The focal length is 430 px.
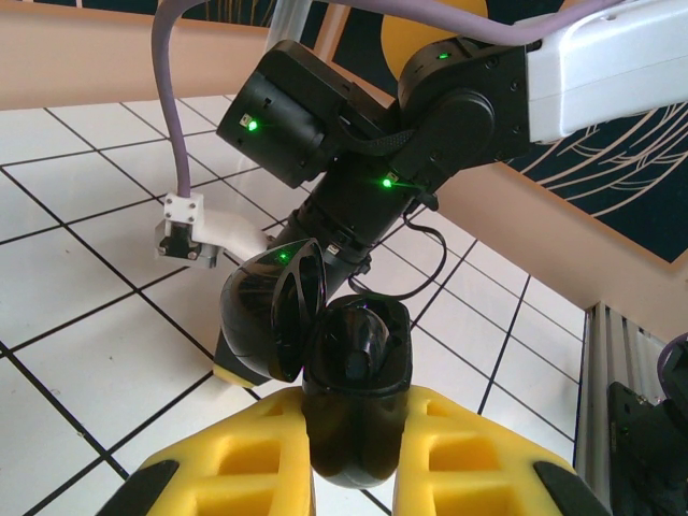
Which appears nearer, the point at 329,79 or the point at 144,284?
the point at 329,79

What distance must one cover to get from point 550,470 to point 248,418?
50 mm

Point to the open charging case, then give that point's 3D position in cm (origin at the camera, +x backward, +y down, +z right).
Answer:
[356, 366], at (-7.5, 1.9, 0.3)

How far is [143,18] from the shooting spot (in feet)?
1.840

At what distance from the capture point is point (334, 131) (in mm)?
243

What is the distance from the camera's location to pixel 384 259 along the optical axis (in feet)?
1.795

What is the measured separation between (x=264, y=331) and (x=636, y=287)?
77.3 cm

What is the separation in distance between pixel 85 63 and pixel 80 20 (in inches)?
1.98

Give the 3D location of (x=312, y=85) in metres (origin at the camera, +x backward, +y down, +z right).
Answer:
(-0.233, -0.096, -0.016)

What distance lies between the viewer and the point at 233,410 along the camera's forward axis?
0.314 meters

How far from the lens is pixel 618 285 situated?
0.689 meters

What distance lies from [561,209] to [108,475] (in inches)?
27.37

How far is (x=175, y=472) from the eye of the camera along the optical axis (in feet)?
0.203

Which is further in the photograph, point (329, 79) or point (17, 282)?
point (17, 282)

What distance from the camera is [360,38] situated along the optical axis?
74.4 centimetres

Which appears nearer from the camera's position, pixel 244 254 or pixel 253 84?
pixel 253 84

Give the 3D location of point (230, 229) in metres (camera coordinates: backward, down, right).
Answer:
(-0.277, -0.020, -0.073)

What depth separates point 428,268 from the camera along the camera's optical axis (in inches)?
22.61
